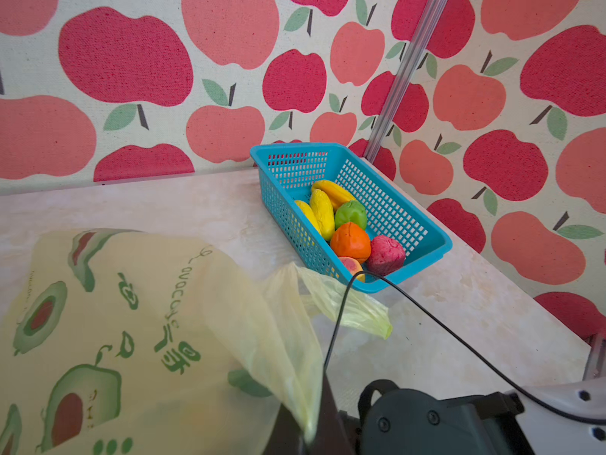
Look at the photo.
Question: Pixel (186, 217) — depth?
Answer: 46.5 centimeters

Question: Is it pixel (221, 171) or pixel (52, 153) that's closer to the camera?
Answer: Pixel (52, 153)

Question: How far does pixel (547, 229) lie from the point of view of this shot?
Answer: 57.5 centimeters

Question: i need the depth for pixel (253, 191)
Answer: 57.5 centimeters

Question: Give me the range from the camera to pixel (468, 108).
Answer: 65.2 centimeters

